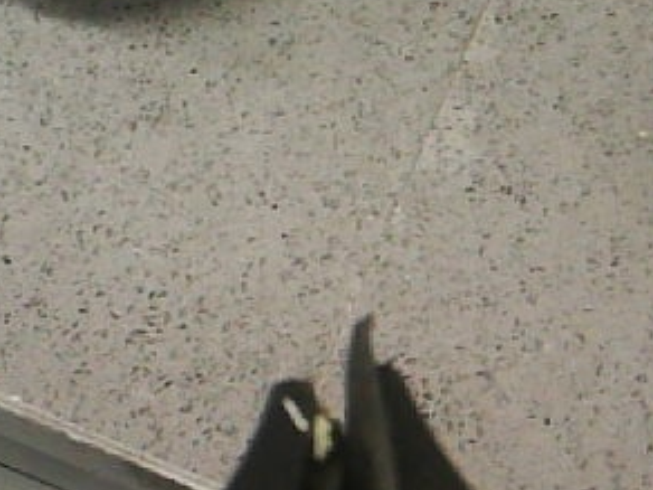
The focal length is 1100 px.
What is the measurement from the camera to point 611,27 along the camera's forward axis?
1.167 ft

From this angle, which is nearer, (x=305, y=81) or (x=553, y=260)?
(x=553, y=260)

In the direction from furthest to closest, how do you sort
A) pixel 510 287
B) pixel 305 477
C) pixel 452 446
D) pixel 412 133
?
1. pixel 412 133
2. pixel 510 287
3. pixel 452 446
4. pixel 305 477

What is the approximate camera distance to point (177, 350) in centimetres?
31.0

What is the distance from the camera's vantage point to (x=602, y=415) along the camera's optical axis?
0.295 metres

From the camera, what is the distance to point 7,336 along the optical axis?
0.314 metres

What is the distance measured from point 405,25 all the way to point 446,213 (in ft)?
0.238

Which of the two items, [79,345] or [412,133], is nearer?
[79,345]

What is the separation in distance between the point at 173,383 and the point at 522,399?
0.094 meters

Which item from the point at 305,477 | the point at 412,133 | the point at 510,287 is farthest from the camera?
the point at 412,133

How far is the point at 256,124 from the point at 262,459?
0.839ft

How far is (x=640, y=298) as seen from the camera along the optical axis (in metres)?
0.310

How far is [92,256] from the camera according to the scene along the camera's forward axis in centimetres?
32.5

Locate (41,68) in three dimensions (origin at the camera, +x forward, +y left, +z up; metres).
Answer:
(0.359, 0.094, 0.058)

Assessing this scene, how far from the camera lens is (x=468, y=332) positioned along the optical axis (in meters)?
0.308

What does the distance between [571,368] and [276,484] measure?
0.222 meters

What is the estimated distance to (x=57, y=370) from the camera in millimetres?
309

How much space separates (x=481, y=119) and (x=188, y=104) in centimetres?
9.3

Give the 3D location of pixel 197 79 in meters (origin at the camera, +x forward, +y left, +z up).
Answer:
(0.354, 0.042, 0.054)

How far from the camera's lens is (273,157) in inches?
13.32

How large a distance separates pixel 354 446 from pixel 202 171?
246mm

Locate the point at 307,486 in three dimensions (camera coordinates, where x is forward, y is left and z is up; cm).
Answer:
(9.2, 0.2, -2.0)

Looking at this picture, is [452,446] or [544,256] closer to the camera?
[452,446]
